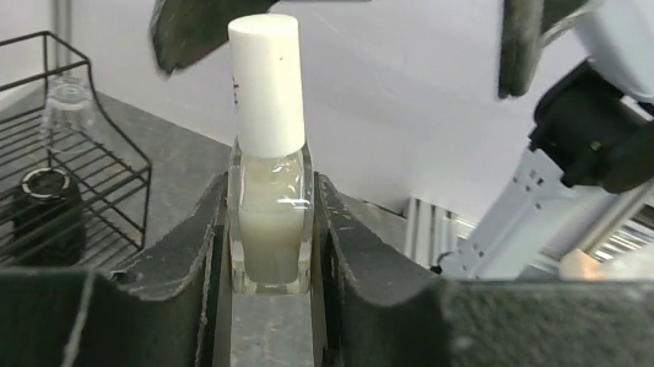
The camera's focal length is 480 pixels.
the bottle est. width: 1.9 cm
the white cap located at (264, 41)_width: 1.5 cm
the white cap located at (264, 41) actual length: 3.2 cm
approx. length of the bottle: 6.7 cm
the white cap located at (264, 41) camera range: 10.0 cm
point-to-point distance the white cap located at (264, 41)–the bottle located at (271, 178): 3.3 cm
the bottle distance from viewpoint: 11.4 cm
